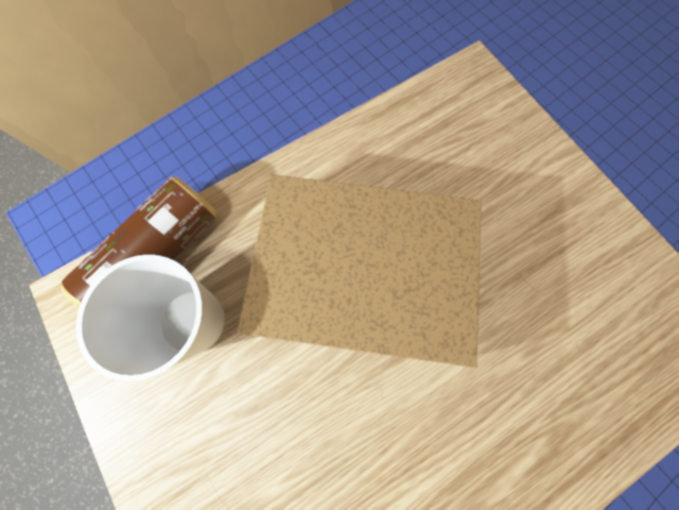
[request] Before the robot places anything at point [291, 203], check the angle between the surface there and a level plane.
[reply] 0°
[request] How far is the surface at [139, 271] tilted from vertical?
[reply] 9°
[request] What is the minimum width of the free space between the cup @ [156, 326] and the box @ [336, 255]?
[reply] 0.023 m
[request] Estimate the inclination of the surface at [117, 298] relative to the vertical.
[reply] 9°
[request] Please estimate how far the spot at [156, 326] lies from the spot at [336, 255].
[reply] 0.181 m
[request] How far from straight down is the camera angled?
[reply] 15°
